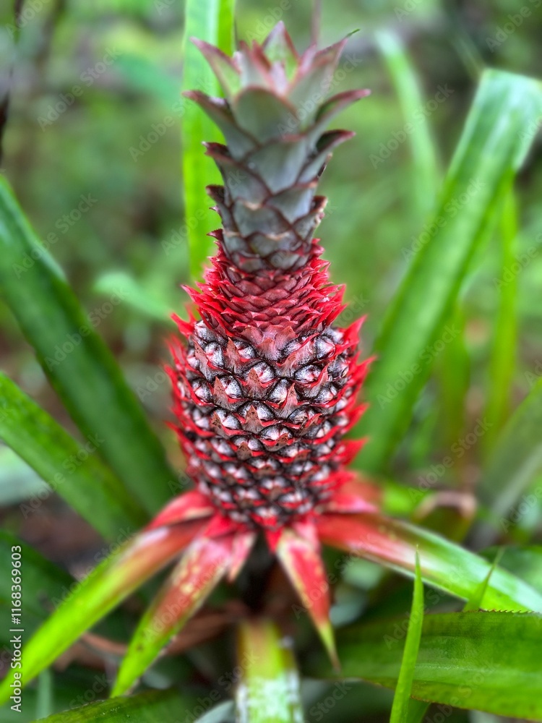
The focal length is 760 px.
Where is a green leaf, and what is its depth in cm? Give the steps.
Pixel: (503, 329)
Opposite edges: (492, 448), (512, 192)
Apparent span = √((512 − 492)² + (448 − 192)²) = 257 px
Real span ≈ 13.3 cm
Depth = focal length × real span / apparent span = 760 × 13.3 / 257 = 39.3 cm
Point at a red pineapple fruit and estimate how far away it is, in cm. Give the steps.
Pixel: (265, 352)
Opposite edges: (128, 686), (280, 23)
Apparent span = √((280 − 128)² + (686 − 23)²) = 680 px
Real span ≈ 25.8 cm
Depth = focal length × real span / apparent span = 760 × 25.8 / 680 = 28.8 cm
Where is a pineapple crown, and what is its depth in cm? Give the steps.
Pixel: (272, 146)
Opposite edges: (265, 267), (280, 22)
Apparent span = √((280 − 265)² + (267 − 22)²) = 245 px
Real span ≈ 8.3 cm
Depth = focal length × real span / apparent span = 760 × 8.3 / 245 = 25.7 cm
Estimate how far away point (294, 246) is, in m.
0.269
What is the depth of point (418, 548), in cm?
31.2
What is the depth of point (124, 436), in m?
0.349
